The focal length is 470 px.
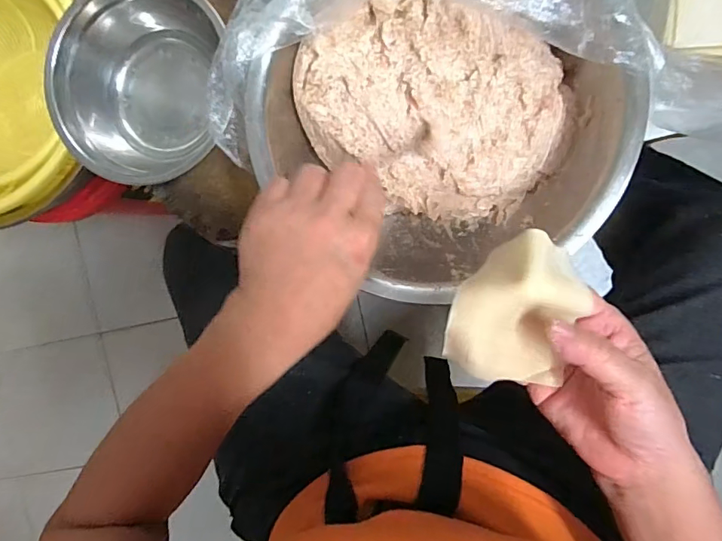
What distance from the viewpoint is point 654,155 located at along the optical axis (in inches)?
23.13

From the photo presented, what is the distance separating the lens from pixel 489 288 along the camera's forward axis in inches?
10.30

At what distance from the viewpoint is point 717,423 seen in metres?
0.413

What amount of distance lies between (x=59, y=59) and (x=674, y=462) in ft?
1.761

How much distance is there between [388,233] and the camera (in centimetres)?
40.5

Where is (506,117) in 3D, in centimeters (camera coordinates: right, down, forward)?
(10.8, -11.4, 35.2)

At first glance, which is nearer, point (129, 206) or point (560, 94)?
point (560, 94)

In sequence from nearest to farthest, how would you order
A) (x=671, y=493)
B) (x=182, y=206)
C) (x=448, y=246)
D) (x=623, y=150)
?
(x=671, y=493) → (x=623, y=150) → (x=448, y=246) → (x=182, y=206)

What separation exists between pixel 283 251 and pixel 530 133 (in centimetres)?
21.1

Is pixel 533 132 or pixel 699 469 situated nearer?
pixel 699 469

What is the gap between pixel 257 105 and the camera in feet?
1.129

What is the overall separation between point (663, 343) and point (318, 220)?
35.4 centimetres

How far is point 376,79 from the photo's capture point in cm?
34.9

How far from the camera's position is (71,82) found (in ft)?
1.347

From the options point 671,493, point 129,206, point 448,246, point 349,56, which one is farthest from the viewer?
point 129,206

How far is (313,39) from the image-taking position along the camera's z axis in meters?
0.339

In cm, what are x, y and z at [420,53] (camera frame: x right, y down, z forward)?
(4.3, -15.6, 33.9)

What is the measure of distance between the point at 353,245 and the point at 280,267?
1.68 inches

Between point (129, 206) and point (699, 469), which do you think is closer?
point (699, 469)

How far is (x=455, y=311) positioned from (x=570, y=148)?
18.4cm

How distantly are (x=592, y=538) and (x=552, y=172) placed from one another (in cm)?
28.4

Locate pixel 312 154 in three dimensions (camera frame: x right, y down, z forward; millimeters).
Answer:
(-40, -97, 392)

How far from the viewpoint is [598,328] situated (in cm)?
27.4
